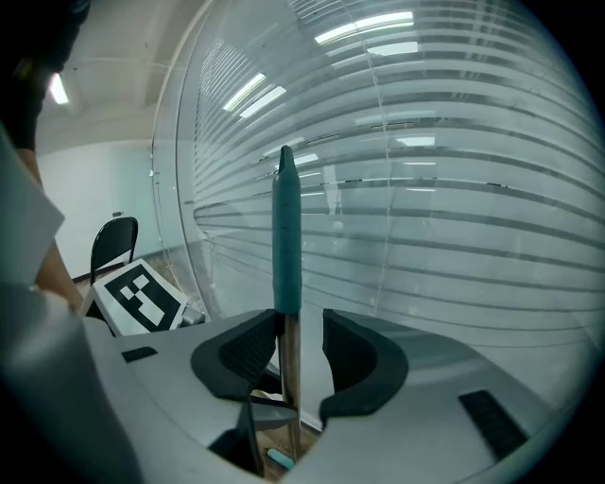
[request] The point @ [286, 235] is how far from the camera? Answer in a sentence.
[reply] Measured from the camera, the point @ [286, 235] is 9.0 centimeters away.
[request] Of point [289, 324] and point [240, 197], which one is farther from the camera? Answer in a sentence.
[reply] Depth comparison of point [240, 197] and point [289, 324]: the farther is point [240, 197].
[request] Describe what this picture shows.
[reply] A gripper with black jaws holds an upright object with a teal upper part and a metallic lower part, in a room with a striped glass wall, a black chair and a board with a printed marker.
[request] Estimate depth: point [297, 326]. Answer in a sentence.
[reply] Point [297, 326] has a depth from the camera of 9.2 centimeters.
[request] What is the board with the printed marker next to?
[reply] It is next to a black chair.
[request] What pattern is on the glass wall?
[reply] The glass wall has horizontal stripes.
